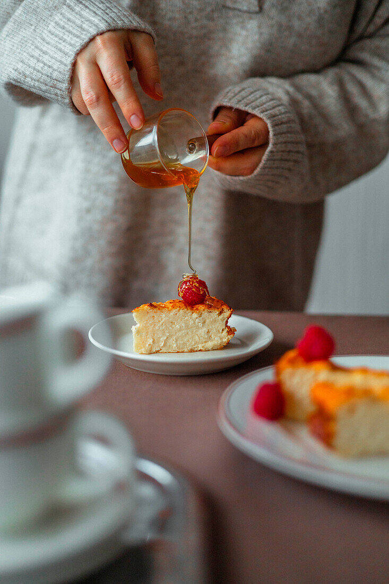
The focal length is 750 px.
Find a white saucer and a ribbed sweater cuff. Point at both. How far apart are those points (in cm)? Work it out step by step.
White saucer: at (182, 361), depth ≈ 57.5 cm
Ribbed sweater cuff: at (279, 149), depth ≈ 74.3 cm
Gap across the image ≈ 21.5 cm
Depth gap = 74.3 - 57.5 = 16.8 cm
Straight-line distance = √(gap across the image² + depth gap²) = √(21.5² + 16.8²) = 27.3 cm
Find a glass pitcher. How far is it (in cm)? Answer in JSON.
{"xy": [166, 150], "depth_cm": 65.2}
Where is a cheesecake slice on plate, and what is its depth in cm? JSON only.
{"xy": [181, 326], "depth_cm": 65.0}
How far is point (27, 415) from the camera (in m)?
0.398
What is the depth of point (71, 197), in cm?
91.2
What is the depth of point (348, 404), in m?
0.458
